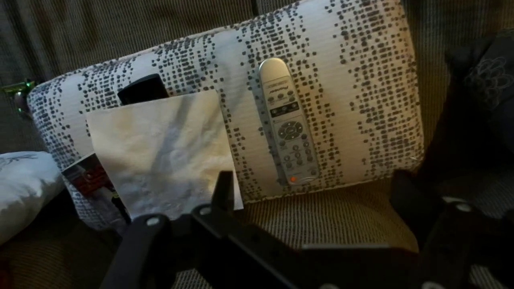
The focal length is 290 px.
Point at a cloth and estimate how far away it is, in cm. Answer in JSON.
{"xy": [165, 153], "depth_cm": 37.8}
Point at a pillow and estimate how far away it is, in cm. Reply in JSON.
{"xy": [361, 120], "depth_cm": 37.6}
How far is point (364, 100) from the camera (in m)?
0.372
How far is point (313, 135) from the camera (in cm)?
38.3
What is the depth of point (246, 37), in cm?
37.7
